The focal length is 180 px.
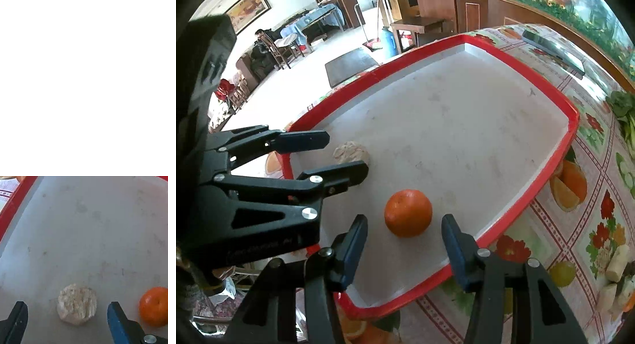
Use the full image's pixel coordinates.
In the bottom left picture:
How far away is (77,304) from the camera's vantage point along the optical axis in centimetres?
11.8

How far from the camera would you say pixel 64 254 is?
16.0cm

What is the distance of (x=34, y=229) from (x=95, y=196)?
3.45 inches

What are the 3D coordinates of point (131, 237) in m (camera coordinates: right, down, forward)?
(0.051, -0.023, 0.183)

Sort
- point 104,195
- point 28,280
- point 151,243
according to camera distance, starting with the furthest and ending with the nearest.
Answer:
point 104,195 > point 151,243 > point 28,280

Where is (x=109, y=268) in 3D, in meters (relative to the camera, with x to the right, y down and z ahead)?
(0.024, 0.008, 0.161)

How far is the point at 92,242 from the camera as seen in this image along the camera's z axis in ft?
0.562

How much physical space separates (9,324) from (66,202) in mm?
148

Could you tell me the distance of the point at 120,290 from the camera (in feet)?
0.501

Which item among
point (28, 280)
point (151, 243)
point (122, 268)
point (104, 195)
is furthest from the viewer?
point (104, 195)

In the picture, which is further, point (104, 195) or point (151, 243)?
point (104, 195)

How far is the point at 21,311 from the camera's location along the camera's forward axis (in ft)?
0.323

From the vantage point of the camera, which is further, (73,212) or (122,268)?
(73,212)

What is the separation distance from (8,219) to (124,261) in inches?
4.61

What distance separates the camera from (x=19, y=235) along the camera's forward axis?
16.1 centimetres

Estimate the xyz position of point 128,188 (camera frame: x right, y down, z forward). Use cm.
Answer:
(6.3, -9.9, 22.5)

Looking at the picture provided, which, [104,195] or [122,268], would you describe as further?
[104,195]

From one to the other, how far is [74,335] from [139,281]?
0.078 meters

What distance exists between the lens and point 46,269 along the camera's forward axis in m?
0.150

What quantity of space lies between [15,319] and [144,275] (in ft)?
0.407

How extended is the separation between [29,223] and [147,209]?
0.146 m

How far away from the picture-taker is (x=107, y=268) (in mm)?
161

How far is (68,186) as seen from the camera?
8.11 inches
